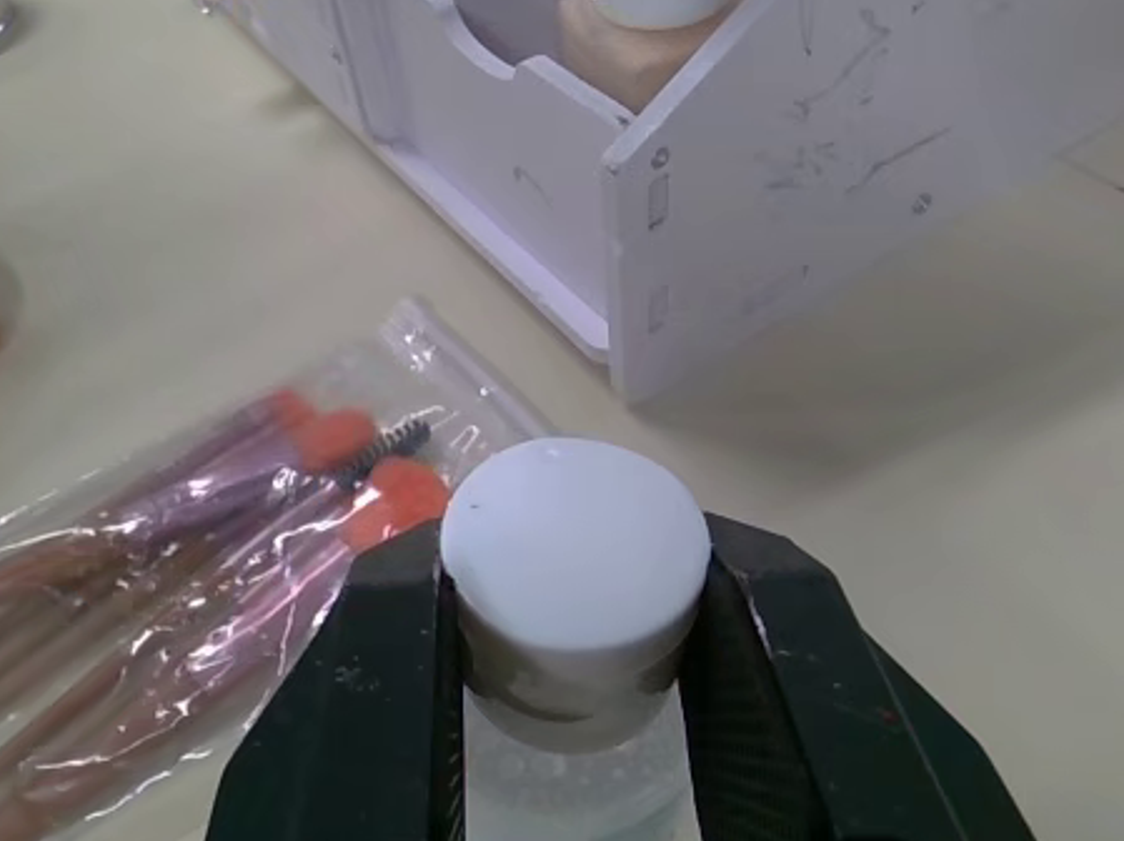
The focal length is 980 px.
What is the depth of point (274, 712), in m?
0.07
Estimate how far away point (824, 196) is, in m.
0.20
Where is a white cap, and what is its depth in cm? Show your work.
Location: (574, 546)
Edge pixels: (522, 739), (602, 444)
Span in the image = sqrt((602 - 522)**2 + (739 - 444)**2) = 306 px
Physical span ~ 2.8 cm
Depth = focal length * physical span / span in the image = 980 * 2.8 / 306 = 9.0 cm
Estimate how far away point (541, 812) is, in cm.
9.9
